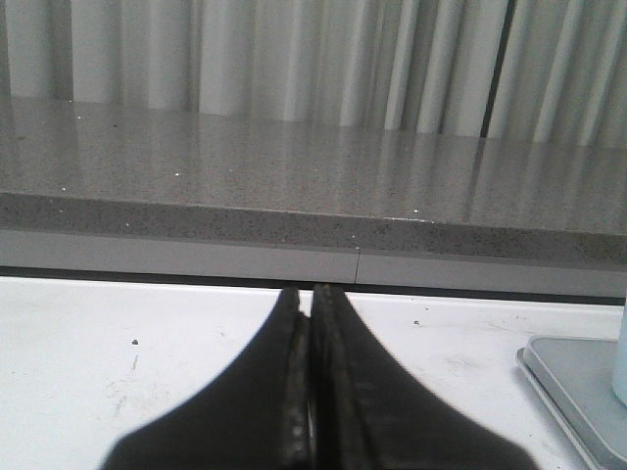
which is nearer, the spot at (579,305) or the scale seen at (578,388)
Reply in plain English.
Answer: The nearer one is the scale seen at (578,388).
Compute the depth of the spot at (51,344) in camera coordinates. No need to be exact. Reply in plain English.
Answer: The camera is 42 cm from the spot at (51,344).
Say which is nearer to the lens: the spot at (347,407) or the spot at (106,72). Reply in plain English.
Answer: It's the spot at (347,407).
